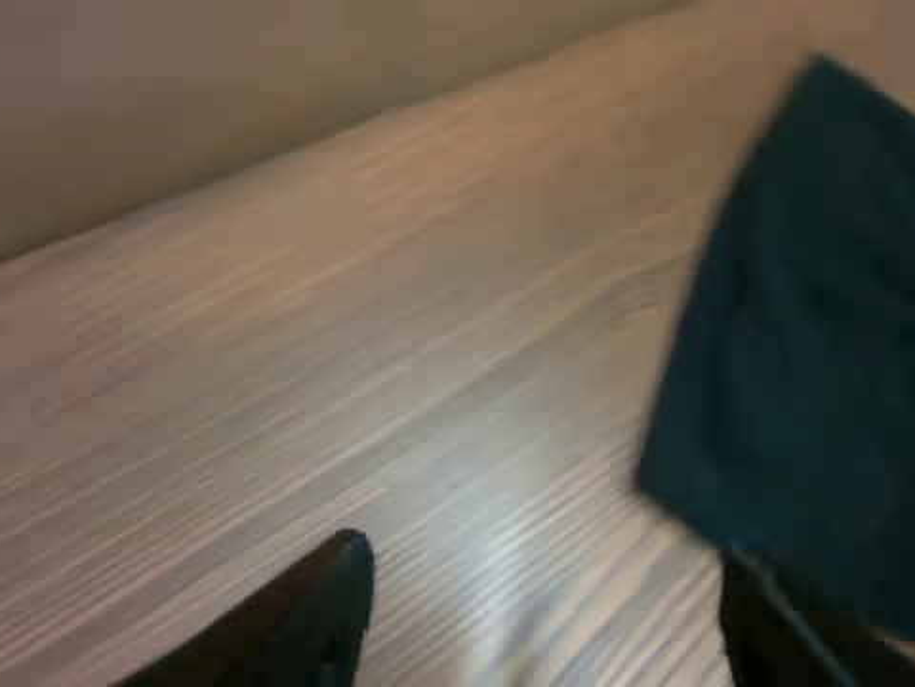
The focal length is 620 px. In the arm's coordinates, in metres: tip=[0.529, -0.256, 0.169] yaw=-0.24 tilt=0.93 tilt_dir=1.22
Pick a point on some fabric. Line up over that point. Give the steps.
Fabric: at (902, 432)
Spot straight below the gripper: (477, 620)
Error right in the picture ≈ 0.209 m
Error up in the picture ≈ 0.091 m
Picture right, in the arm's axes = (cos(yaw), sin(yaw)) = (cos(-0.24), sin(-0.24)) = (0.971, -0.238)
Picture up, in the arm's axes = (-sin(yaw), cos(yaw)) = (0.238, 0.971)
Move = error right × picture right + error up × picture up = 0.209 × (0.971, -0.238) + 0.091 × (0.238, 0.971) = (0.225, 0.039) m
Goal = tip + move = (0.529, -0.256) + (0.225, 0.039) = (0.754, -0.217) m
Distance to move = √(0.225² + 0.039²) = 0.228 m
Lined up already (within 0.02 m)? 0.228 ≥ 0.02, so no
